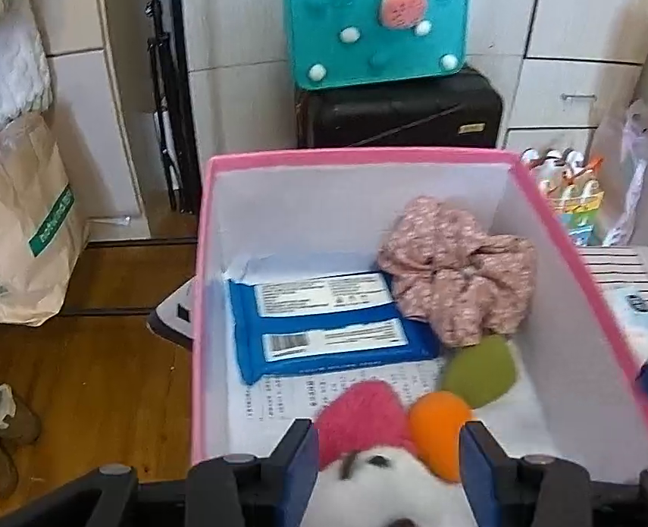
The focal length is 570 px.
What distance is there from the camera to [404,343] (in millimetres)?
364

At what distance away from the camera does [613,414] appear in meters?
0.255

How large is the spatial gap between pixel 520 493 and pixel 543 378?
0.258 meters

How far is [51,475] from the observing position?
37.93 inches

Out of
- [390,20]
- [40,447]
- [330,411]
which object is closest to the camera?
[330,411]

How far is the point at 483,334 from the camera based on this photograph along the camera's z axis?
34.3 centimetres

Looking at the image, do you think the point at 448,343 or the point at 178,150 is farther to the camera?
the point at 178,150

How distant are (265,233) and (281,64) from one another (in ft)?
2.479

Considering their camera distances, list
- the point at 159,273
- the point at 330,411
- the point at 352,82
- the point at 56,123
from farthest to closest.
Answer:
the point at 159,273, the point at 56,123, the point at 352,82, the point at 330,411

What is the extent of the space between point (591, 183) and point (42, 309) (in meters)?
1.243

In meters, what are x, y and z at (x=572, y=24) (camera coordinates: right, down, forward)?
(0.521, -0.529, 1.067)

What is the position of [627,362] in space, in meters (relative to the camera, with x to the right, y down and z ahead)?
(0.146, 0.047, 0.243)

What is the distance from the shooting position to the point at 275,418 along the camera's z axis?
33.2 cm

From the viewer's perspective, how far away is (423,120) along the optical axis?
3.044ft

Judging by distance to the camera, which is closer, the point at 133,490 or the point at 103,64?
the point at 133,490

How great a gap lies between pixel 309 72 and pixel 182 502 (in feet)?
2.839

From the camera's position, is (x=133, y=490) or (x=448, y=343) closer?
(x=133, y=490)

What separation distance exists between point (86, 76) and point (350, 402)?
105.0 centimetres

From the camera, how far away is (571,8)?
1040 millimetres

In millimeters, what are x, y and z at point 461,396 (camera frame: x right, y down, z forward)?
(82, 79, 327)

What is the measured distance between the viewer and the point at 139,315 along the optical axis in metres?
1.236

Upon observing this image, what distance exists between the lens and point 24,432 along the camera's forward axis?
39.35 inches

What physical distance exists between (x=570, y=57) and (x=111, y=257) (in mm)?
1183
